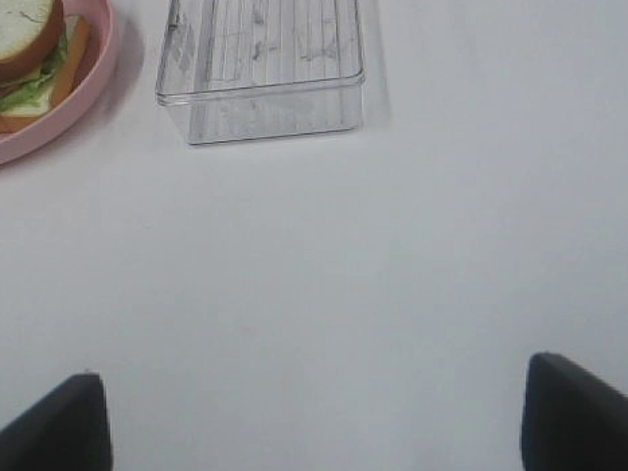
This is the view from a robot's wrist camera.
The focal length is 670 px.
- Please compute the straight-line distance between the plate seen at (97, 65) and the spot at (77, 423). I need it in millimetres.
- About 413 mm
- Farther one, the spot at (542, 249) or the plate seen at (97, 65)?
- The plate seen at (97, 65)
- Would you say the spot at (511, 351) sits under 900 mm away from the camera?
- Yes
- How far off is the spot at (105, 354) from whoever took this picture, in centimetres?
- About 37.5 cm
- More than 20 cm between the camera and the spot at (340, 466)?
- Yes
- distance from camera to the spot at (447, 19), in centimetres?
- About 50.2 cm
